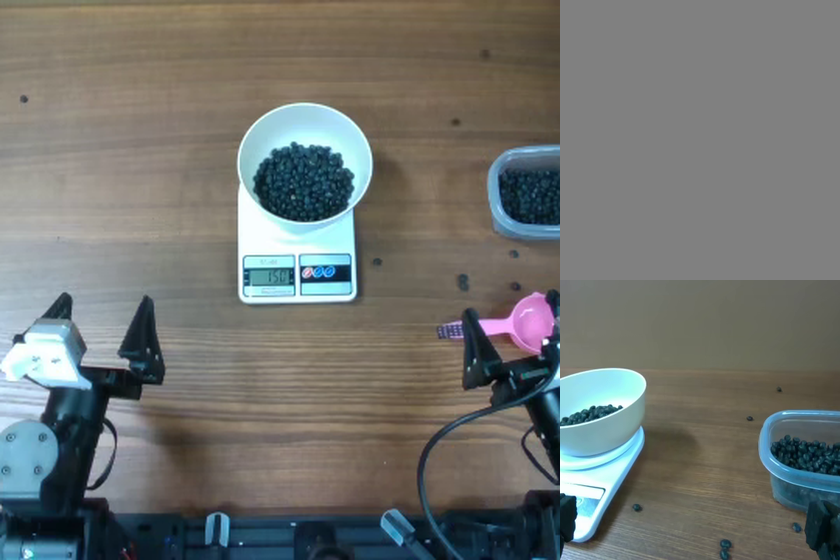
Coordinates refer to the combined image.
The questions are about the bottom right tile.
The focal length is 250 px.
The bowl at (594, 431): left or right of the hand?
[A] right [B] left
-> B
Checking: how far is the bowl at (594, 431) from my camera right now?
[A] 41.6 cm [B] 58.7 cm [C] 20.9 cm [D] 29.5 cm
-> D
